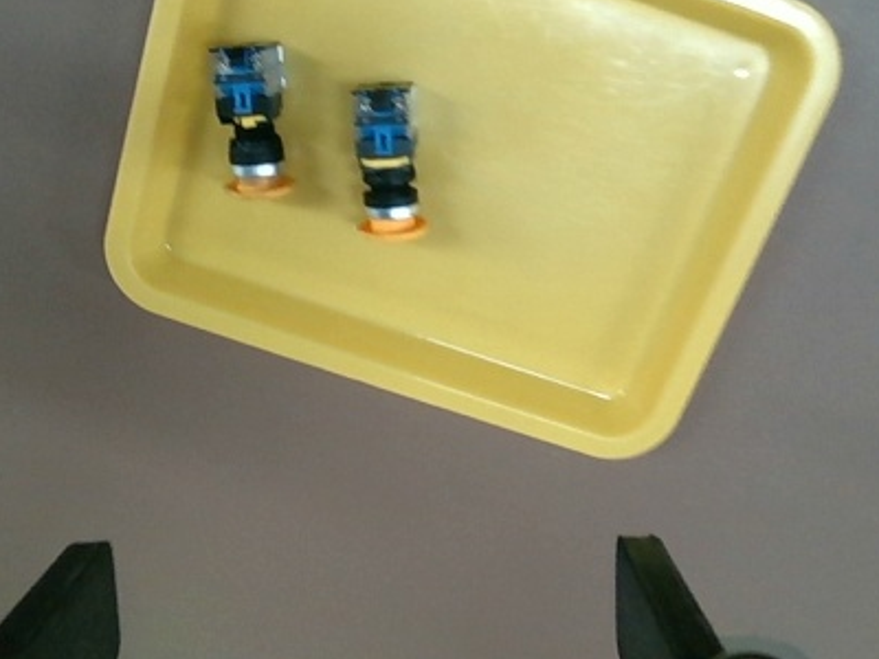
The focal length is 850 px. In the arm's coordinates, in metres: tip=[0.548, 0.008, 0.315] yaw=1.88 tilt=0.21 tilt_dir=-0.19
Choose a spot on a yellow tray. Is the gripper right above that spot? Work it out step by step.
Yellow tray: at (625, 97)
Going straight down, the gripper lands at: (454, 181)
Error right in the image ≈ 0.089 m
Error up in the image ≈ 0.046 m
Image right, in the arm's axes = (cos(yaw), sin(yaw)) = (cos(1.88), sin(1.88)) = (-0.304, 0.953)
Image up, in the arm's axes = (-sin(yaw), cos(yaw)) = (-0.953, -0.304)
Move = error right · image right + error up · image up = 0.089 · (-0.304, 0.953) + 0.046 · (-0.953, -0.304) = (-0.071, 0.071) m
Goal = tip + move = (0.548, 0.008) + (-0.071, 0.071) = (0.477, 0.079) m
Distance to move = √((-0.071)² + 0.071²) = 0.100 m
Lined up (within 0.02 m)? 0.100 ≥ 0.02, so no
